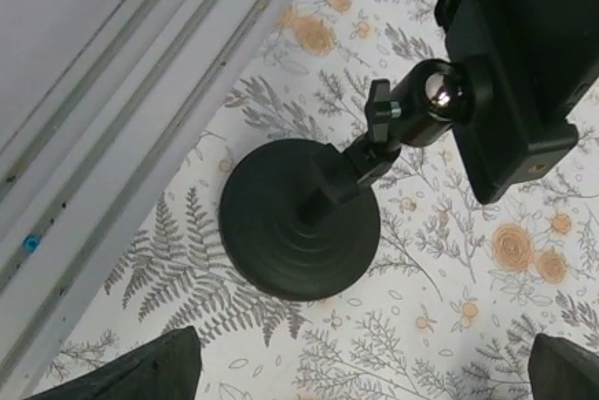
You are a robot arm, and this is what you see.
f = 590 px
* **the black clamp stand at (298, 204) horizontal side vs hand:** left
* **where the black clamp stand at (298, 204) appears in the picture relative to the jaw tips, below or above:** above
